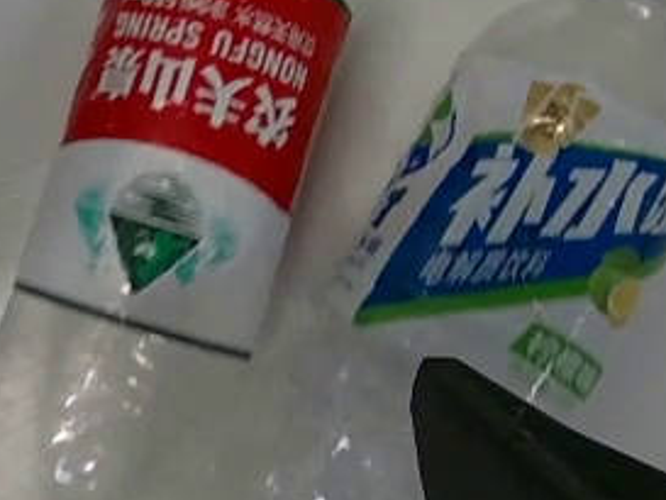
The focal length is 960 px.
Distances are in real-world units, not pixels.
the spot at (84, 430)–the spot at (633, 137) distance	13.7 cm
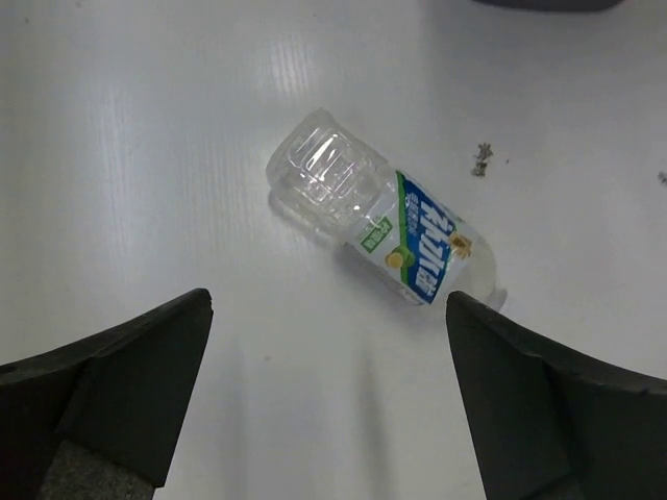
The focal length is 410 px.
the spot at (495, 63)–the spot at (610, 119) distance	11.3 cm
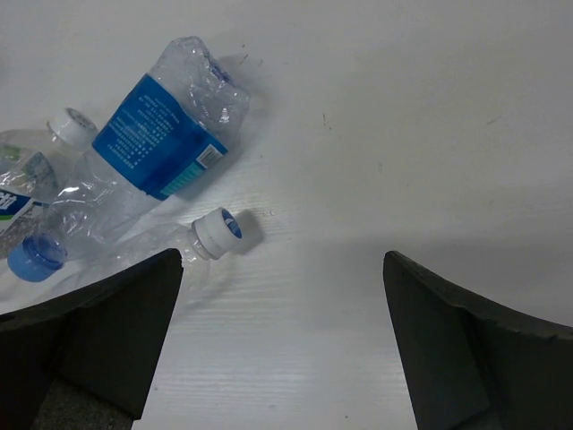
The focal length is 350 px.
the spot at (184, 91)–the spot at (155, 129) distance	3.4 cm
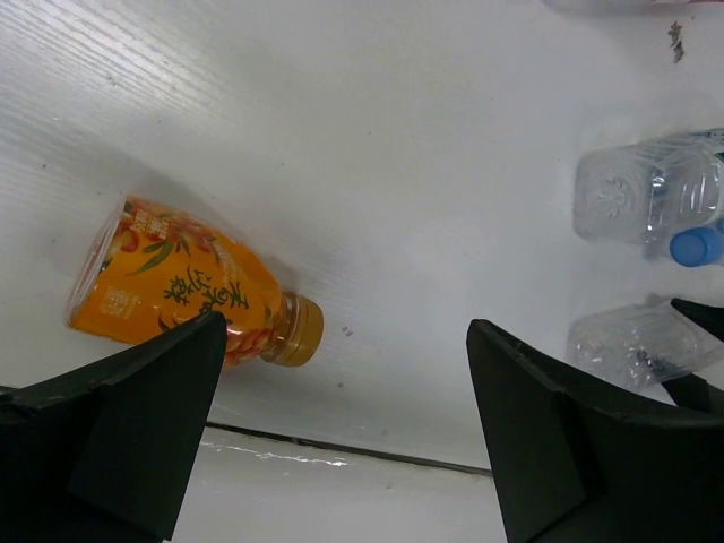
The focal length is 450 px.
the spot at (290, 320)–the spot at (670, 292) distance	40.3 cm
